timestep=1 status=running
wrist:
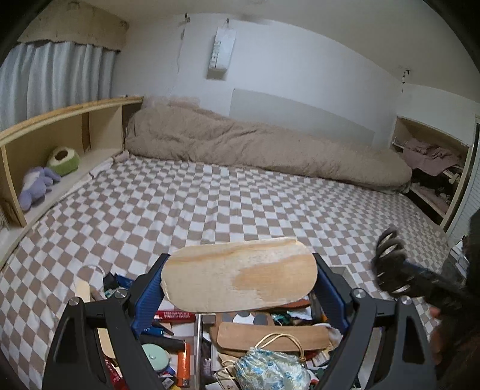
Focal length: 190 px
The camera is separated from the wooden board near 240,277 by 8.8 centimeters.
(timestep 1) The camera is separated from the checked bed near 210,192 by 67.0 centimeters.
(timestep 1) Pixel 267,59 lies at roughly 88.5 centimeters from the camera.
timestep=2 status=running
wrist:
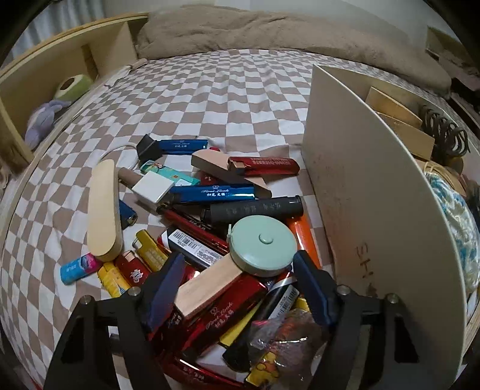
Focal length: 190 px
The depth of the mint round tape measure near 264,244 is 12.3 centimeters.
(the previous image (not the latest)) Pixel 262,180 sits 83.2 centimeters from the camera.
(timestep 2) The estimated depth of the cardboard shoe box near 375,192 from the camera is 8.1 centimeters.
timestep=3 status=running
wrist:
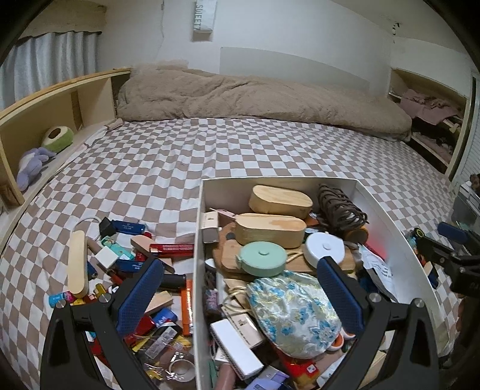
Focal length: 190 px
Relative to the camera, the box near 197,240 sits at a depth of 17.0 centimeters.
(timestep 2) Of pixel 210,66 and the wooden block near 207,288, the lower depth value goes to the wooden block near 207,288.
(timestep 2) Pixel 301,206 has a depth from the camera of 15.4 centimeters.
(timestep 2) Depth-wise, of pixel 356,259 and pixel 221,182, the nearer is pixel 356,259.
